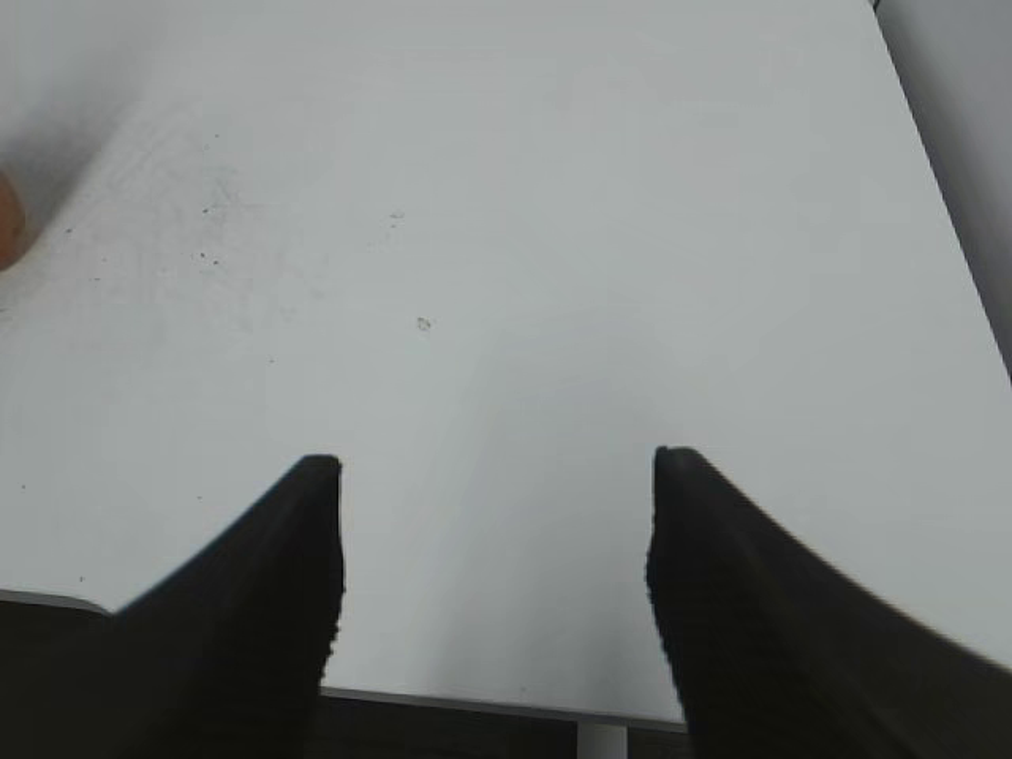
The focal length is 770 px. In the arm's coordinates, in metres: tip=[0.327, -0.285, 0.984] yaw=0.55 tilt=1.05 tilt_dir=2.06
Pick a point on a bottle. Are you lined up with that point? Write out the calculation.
Bottle: pixel (8, 222)
Spot straight below the gripper: (439, 750)
Gap right in the image ≈ -0.236 m
Gap up in the image ≈ 0.255 m
Image right, in the arm's axes = (cos(yaw), sin(yaw)) = (cos(0.55), sin(0.55)) = (0.853, 0.523)
Image up, in the arm's axes = (-sin(yaw), cos(yaw)) = (-0.523, 0.853)
Move = gap right × image right + gap up × image up = -0.236 × (0.853, 0.523) + 0.255 × (-0.523, 0.853) = (-0.335, 0.094) m
Goal = tip + move = (0.327, -0.285) + (-0.335, 0.094) = (-0.008, -0.191) m
Distance to move = √((-0.335)² + 0.094²) = 0.348 m
Lined up (within 0.02 m)? 0.348 ≥ 0.02, so no
